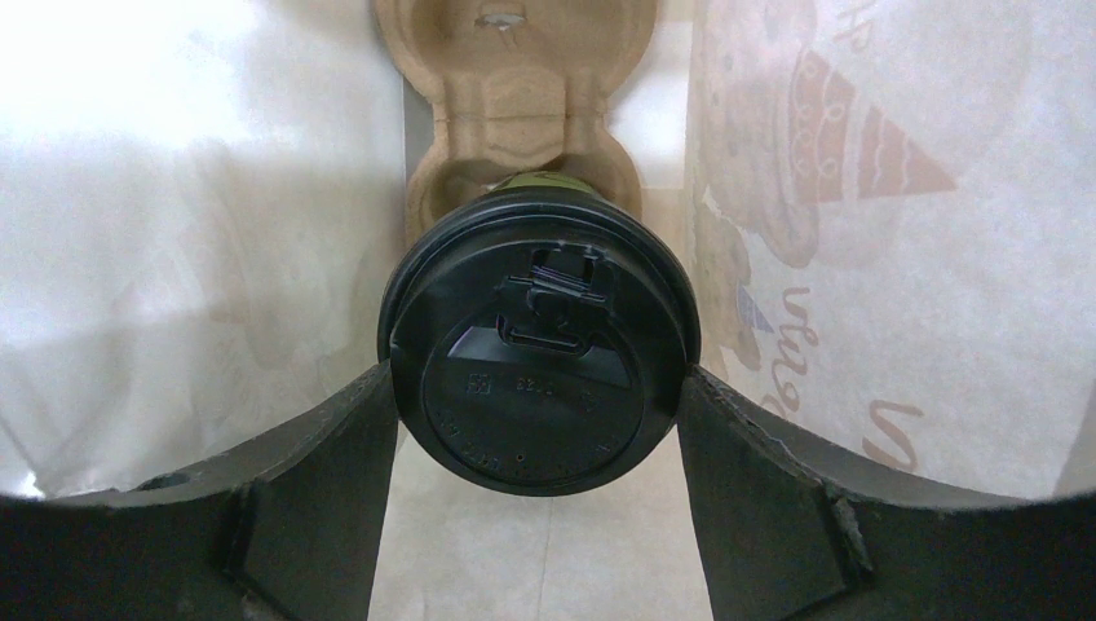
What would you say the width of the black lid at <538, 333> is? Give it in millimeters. 80
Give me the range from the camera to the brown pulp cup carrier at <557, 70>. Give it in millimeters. 221
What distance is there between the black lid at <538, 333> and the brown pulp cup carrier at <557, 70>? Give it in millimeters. 134
